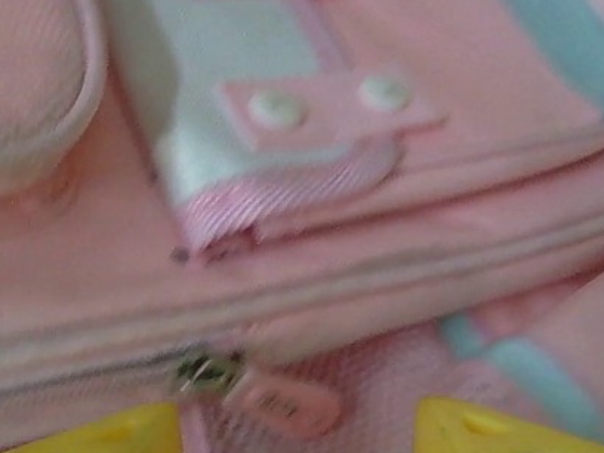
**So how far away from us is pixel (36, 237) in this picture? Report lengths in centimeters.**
It's 11.5 cm away.

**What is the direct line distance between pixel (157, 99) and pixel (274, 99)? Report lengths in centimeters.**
Approximately 2.8 cm.

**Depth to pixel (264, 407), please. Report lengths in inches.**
Maybe 4.9 in.

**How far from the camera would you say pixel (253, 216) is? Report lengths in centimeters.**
Roughly 12.5 cm.

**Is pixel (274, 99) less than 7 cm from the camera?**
no

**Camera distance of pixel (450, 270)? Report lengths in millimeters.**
The camera is 145 mm from pixel (450, 270).

